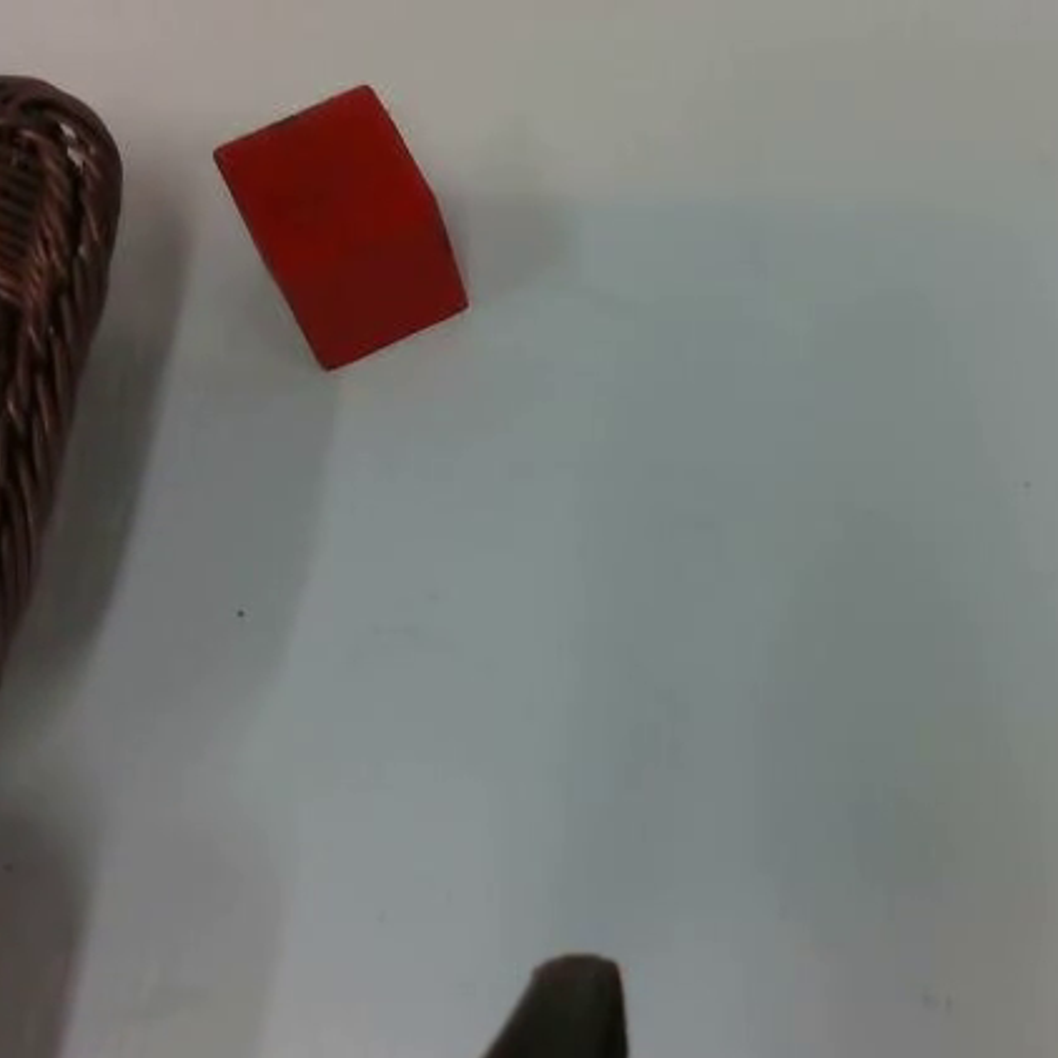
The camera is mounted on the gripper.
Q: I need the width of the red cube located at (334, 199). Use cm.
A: roughly 4.9 cm
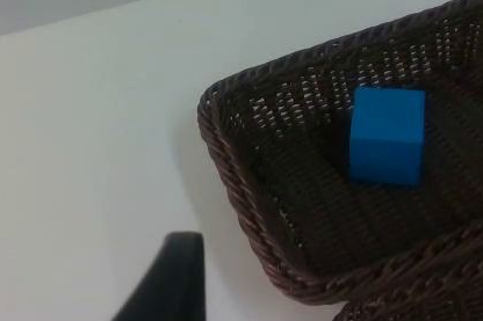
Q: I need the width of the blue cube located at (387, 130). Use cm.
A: roughly 4.8 cm
